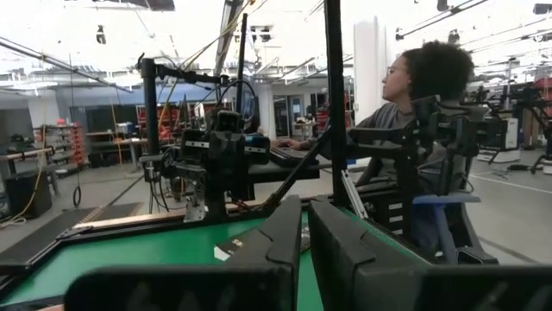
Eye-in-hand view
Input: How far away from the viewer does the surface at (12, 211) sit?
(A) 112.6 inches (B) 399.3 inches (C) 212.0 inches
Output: A
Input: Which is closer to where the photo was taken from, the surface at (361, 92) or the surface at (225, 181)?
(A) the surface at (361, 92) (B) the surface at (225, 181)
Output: B
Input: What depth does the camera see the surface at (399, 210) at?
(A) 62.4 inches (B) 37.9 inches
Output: B
